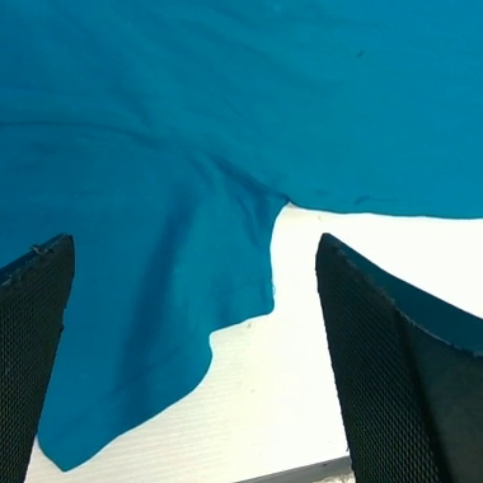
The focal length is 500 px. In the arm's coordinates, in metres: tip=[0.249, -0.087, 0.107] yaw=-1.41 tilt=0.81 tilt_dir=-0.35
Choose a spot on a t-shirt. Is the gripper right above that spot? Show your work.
T-shirt: pixel (127, 64)
Where the gripper would land: (101, 209)
Error right in the image: about 0.012 m
Error up in the image: about 0.067 m
Image right, in the arm's axes = (cos(yaw), sin(yaw)) = (cos(-1.41), sin(-1.41)) = (0.160, -0.987)
Image up, in the arm's axes = (-sin(yaw), cos(yaw)) = (0.987, 0.160)
Move = error right * image right + error up * image up = 0.012 * (0.160, -0.987) + 0.067 * (0.987, 0.160) = (0.068, -0.001) m
Goal = tip + move = (0.249, -0.087) + (0.068, -0.001) = (0.317, -0.088) m
Distance to move = sqrt(0.068^2 + (-0.001)^2) = 0.068 m
Lined up (within 0.02 m)? 0.068 >= 0.02, so no
